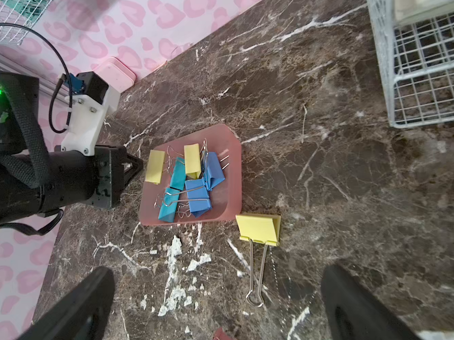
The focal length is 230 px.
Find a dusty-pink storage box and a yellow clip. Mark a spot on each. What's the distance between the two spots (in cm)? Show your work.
Dusty-pink storage box: at (235, 191), depth ≈ 30.7 cm
Yellow clip: at (156, 166), depth ≈ 41.3 cm
Gap across the image ≈ 13.5 cm
Depth gap = 41.3 - 30.7 = 10.6 cm
Distance = √(gap across the image² + depth gap²) = √(13.5² + 10.6²) = 17.2 cm
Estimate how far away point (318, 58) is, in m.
0.328
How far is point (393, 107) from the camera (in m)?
0.203
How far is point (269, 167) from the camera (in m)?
0.315
